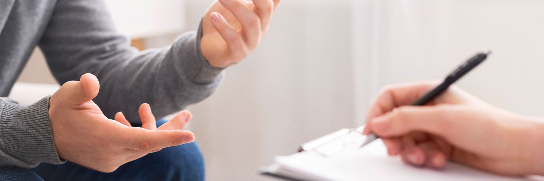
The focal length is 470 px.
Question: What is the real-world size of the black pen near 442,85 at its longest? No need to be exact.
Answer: The estimate for the length of the black pen near 442,85 is 14 cm.

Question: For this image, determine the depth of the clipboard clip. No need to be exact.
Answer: The z-distance from the camera to the clipboard clip is 40 cm.

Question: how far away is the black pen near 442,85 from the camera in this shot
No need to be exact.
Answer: The depth at the black pen near 442,85 is 42 cm.

